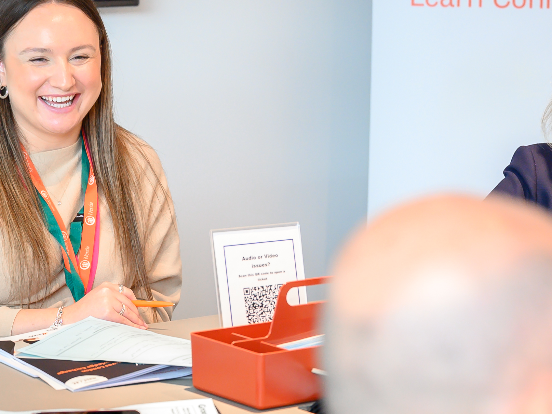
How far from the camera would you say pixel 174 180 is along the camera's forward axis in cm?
452

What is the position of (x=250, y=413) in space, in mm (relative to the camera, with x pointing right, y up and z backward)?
(-45, -366, -1945)

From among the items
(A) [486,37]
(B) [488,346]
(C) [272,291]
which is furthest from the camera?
(A) [486,37]

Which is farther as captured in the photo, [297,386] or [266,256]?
[266,256]

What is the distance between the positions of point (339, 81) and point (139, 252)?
228cm

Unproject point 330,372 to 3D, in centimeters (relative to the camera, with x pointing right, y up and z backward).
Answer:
(4, -12, -77)

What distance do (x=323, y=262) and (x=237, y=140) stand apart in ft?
2.44

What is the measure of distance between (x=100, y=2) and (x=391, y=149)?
4.09 ft

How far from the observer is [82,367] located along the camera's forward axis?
2177 mm

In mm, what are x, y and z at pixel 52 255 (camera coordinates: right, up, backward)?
(-548, -120, -2705)

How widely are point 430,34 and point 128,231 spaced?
1855 mm

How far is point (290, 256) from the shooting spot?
94.9 inches

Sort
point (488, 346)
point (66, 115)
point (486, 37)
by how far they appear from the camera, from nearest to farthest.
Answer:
point (488, 346), point (66, 115), point (486, 37)

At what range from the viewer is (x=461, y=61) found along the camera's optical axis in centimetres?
423

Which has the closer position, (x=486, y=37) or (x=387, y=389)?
(x=387, y=389)

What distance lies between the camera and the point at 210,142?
15.1ft

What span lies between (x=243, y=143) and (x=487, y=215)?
3.97 meters

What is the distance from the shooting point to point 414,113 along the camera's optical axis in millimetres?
4286

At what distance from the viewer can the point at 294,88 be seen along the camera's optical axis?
4.80m

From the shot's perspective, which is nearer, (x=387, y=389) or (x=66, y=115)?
(x=387, y=389)

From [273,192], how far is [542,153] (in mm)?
1968

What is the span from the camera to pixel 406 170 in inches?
169

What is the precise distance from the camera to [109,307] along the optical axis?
249 centimetres
